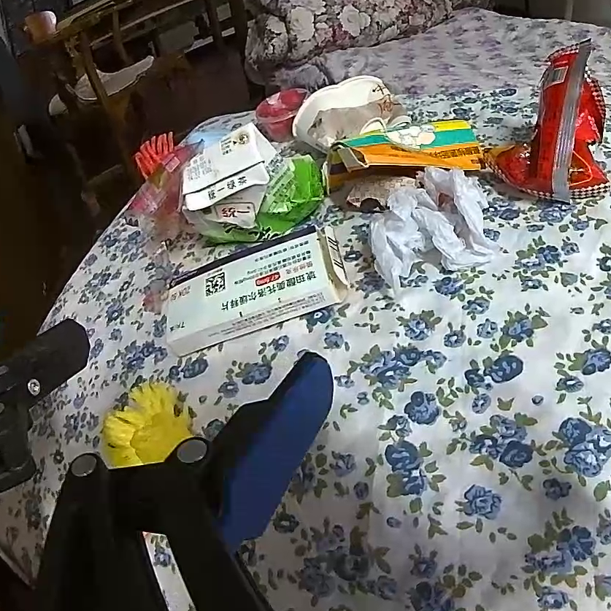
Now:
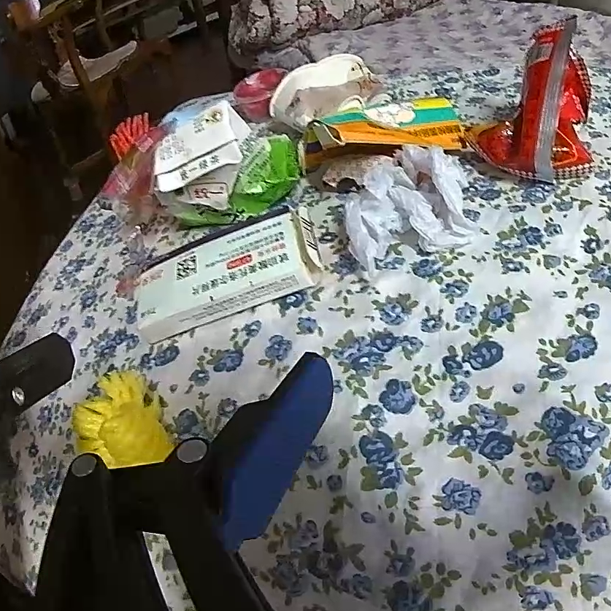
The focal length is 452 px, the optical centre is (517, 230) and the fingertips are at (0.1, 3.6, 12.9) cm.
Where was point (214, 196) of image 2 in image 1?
[241, 215]
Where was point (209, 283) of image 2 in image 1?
[238, 299]
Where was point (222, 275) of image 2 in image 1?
[250, 292]
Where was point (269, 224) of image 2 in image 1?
[295, 243]
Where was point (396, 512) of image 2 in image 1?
[420, 516]
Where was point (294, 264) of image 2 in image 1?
[321, 282]
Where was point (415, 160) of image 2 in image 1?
[437, 182]
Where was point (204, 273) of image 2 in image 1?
[232, 289]
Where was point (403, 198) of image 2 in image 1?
[426, 219]
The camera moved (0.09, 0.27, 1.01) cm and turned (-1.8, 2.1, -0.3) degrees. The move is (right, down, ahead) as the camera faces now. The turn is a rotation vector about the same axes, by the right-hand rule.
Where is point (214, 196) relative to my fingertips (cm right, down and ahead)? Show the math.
Match in image 1: (241, 215)
Lens distortion: too large to triangulate
Estimated depth ≈ 21.5 cm
Right of the camera ≈ -17.3 cm
Down from the camera ≈ -1.9 cm
Offset = (right, down, depth) - fingertips = (-17.3, -1.9, 21.5) - (0.1, 3.6, 12.9) = (-17.4, -5.5, 8.6) cm
Between the fingers? no
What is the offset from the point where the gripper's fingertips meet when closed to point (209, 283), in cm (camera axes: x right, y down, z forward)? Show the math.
Match in image 1: (238, 299)
Lens distortion: too large to triangulate
Estimated depth ≈ 18.4 cm
Right of the camera ≈ -15.2 cm
Down from the camera ≈ 2.6 cm
Offset = (right, down, depth) - fingertips = (-15.2, 2.6, 18.4) - (0.1, 3.6, 12.9) = (-15.3, -1.0, 5.5) cm
Between the fingers? no
